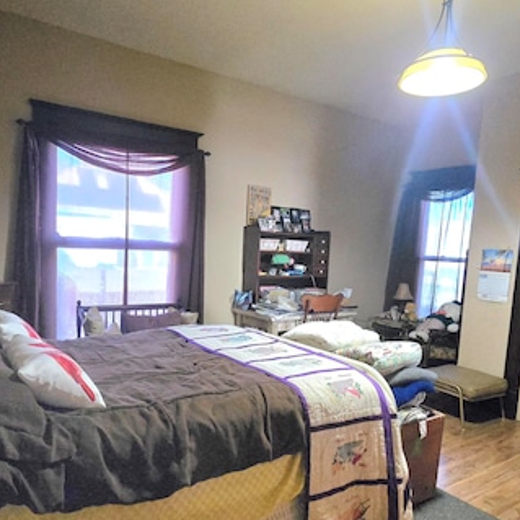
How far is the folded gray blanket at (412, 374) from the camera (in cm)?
216.9
